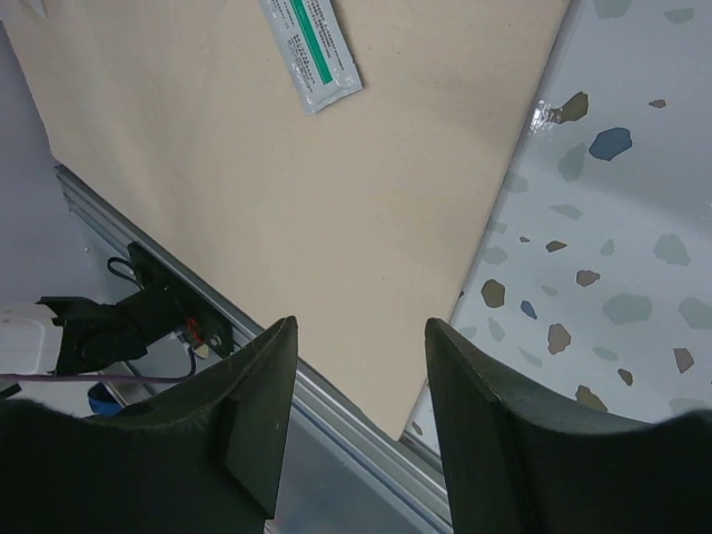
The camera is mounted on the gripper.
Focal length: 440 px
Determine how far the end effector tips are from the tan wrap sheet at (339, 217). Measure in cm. around 15.2 cm
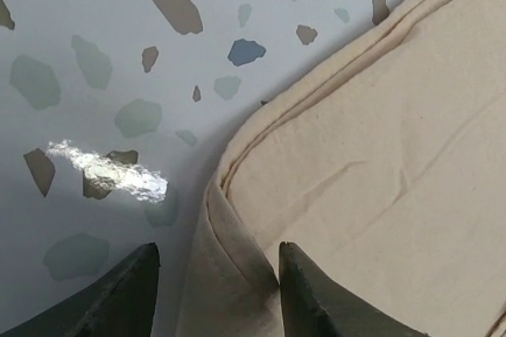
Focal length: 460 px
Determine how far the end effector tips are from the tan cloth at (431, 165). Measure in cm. around 12.7 cm
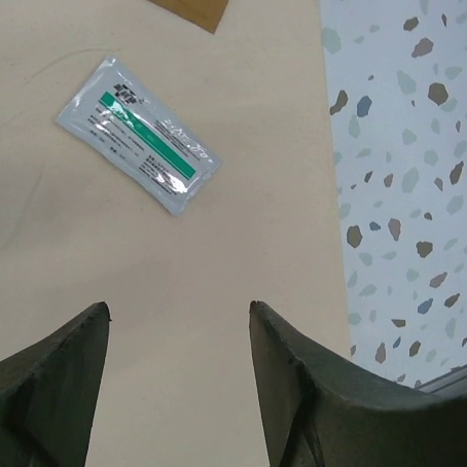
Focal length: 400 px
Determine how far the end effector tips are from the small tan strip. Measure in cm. around 18.5 cm
